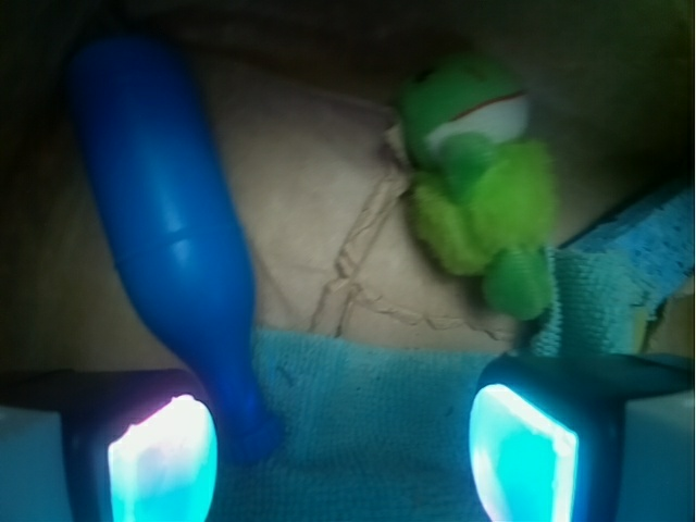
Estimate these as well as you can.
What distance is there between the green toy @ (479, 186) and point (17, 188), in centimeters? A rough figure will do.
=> It comes to 13cm.
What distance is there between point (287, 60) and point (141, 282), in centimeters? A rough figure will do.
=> It comes to 8cm.
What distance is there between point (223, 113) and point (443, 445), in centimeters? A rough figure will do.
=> It comes to 12cm.
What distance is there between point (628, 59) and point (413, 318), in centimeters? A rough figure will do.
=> It comes to 10cm.
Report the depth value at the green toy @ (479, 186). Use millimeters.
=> The camera is 90mm from the green toy @ (479, 186).
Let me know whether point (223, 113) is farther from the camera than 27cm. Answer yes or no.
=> no
